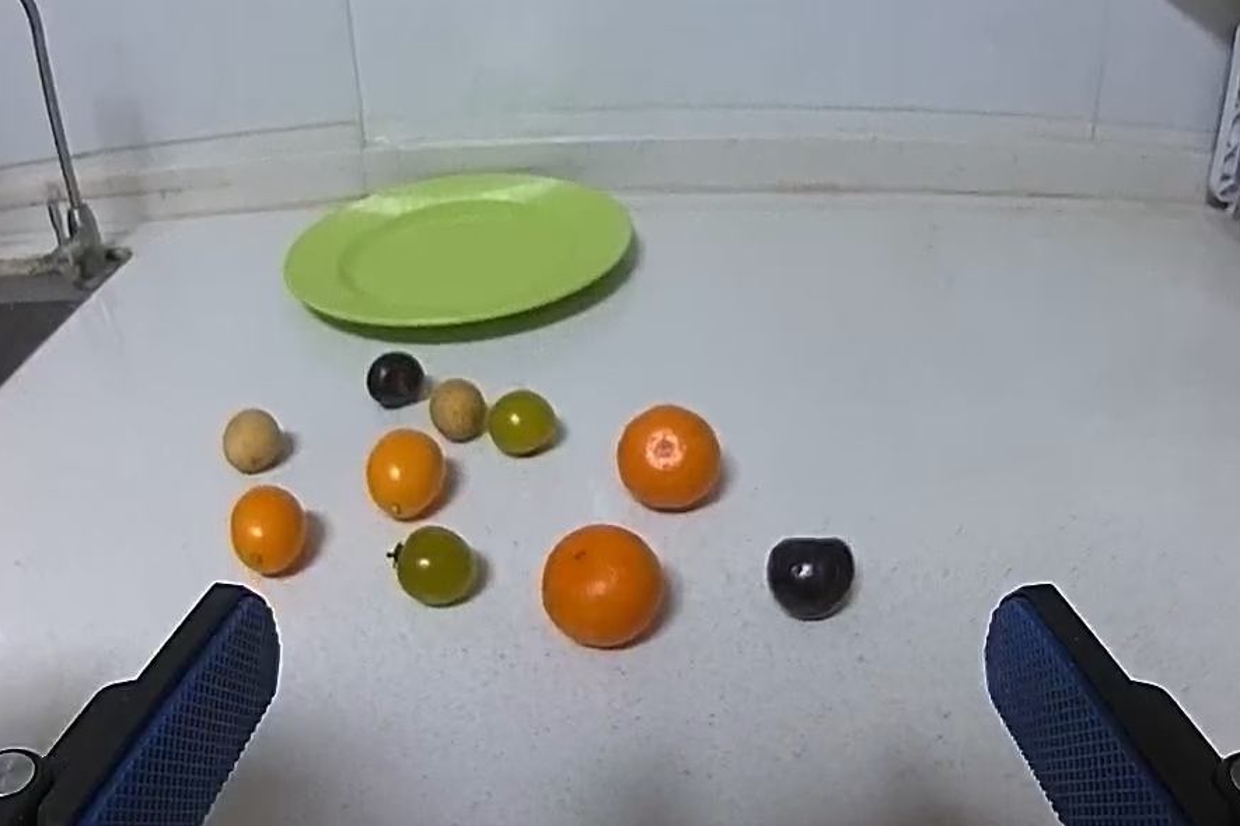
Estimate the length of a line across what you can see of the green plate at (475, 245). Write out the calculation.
Actual span ≈ 21.6 cm
Opposite edges: (285, 270), (630, 231)
Apparent span = √((630 - 285)² + (270 - 231)²) = 347 px
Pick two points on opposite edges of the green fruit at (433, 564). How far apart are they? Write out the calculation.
Actual span ≈ 2.9 cm
Opposite edges: (406, 537), (465, 596)
Apparent span = √((465 - 406)² + (596 - 537)²) = 83 px
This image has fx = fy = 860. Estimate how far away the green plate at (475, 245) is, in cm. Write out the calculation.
Depth = focal length × actual span / apparent span = 860 × 21.6 / 347 = 53.5 cm
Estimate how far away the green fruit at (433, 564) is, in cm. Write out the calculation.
Depth = focal length × actual span / apparent span = 860 × 2.9 / 83 = 30.0 cm
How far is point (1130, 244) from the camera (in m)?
0.557
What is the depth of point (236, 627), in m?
0.093
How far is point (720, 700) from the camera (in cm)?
25.8
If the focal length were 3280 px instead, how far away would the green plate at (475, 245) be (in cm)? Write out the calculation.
Depth = focal length × actual span / apparent span = 3280 × 21.6 / 347 = 204.2 cm
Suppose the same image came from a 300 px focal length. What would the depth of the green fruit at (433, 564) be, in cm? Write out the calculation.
Depth = focal length × actual span / apparent span = 300 × 2.9 / 83 = 10.5 cm
